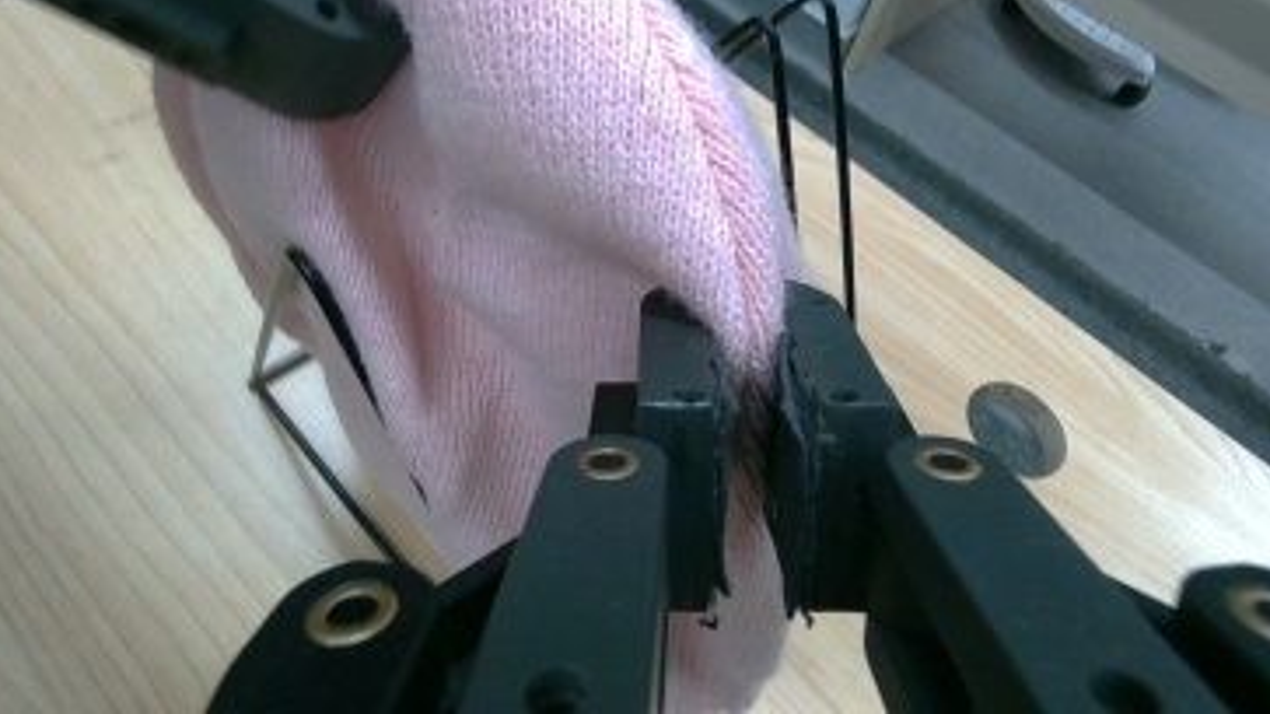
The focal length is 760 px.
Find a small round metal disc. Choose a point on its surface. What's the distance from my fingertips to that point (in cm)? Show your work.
Where the fingertips would meet: pixel (730, 338), depth: about 11.2 cm
Small round metal disc: pixel (1012, 432), depth: about 35.5 cm
Ahead = object depth - fingertip depth = 35.5 - 11.2 = 24.3 cm
Right of the fingertips: about 15.2 cm
Down from the fingertips: about 5.9 cm
Straight-line distance = sqrt(ahead^2 + right^2 + down^2) = sqrt(24.3^2 + 15.2^2 + 5.9^2) = 29.3 cm
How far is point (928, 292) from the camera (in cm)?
39.6
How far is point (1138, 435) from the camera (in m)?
0.368
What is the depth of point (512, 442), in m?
0.140
